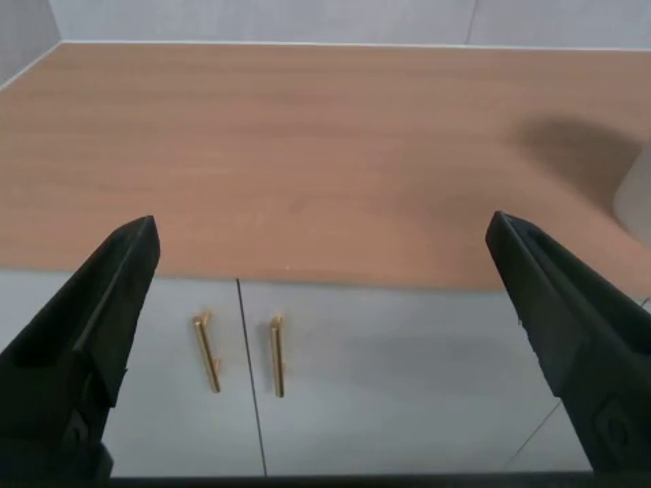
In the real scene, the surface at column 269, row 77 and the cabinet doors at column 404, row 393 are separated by 0.536 m, point to point.
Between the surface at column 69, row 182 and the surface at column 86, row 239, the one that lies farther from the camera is the surface at column 69, row 182.
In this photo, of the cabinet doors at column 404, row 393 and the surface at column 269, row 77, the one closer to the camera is the cabinet doors at column 404, row 393.
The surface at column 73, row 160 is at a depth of 0.526 m.
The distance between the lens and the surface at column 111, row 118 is 0.609 m.
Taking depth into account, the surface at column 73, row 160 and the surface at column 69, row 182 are 0.049 m apart.
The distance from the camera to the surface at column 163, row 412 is 0.671 m.
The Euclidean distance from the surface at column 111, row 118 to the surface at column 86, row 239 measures 0.262 m.
